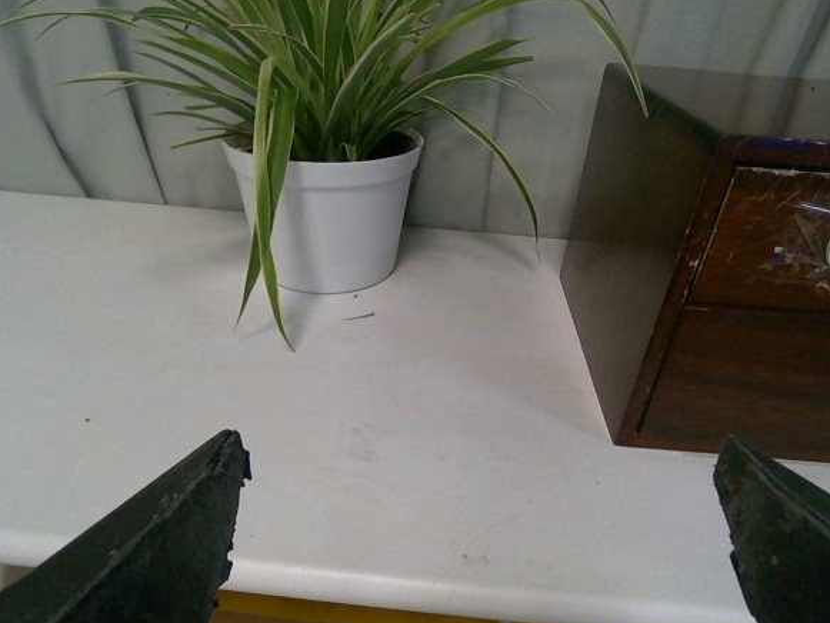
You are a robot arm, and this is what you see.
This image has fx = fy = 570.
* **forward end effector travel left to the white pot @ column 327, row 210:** 400 mm.
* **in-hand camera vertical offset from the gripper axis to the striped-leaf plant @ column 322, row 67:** Up by 36 mm.
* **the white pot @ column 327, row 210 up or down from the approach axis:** Down.
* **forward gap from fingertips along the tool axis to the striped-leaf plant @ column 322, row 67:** 417 mm.
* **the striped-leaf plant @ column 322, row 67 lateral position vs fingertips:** Left by 86 mm.
